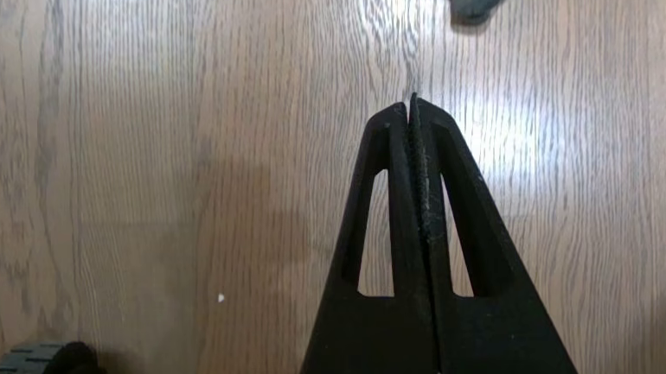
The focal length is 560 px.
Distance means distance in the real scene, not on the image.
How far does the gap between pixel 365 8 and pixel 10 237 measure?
0.472 meters

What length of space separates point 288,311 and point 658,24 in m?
0.521

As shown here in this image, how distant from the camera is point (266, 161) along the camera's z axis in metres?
0.627

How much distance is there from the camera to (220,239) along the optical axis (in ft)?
2.082

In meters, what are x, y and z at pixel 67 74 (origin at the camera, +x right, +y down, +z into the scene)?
(-0.297, -0.128, 0.636)

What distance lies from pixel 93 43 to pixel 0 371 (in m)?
0.344

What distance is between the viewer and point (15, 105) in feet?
2.105

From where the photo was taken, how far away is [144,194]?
638mm

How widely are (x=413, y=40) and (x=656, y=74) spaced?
0.888 ft

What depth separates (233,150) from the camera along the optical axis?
24.74 inches

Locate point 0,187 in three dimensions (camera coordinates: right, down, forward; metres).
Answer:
(-0.371, -0.002, 0.648)

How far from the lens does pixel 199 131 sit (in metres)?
0.630

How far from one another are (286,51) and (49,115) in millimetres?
275

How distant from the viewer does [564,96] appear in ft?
1.959

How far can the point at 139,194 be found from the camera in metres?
0.638

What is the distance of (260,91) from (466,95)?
228 mm

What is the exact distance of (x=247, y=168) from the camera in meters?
0.628

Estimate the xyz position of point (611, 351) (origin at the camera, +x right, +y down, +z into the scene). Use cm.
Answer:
(30.2, 17.7, 60.5)
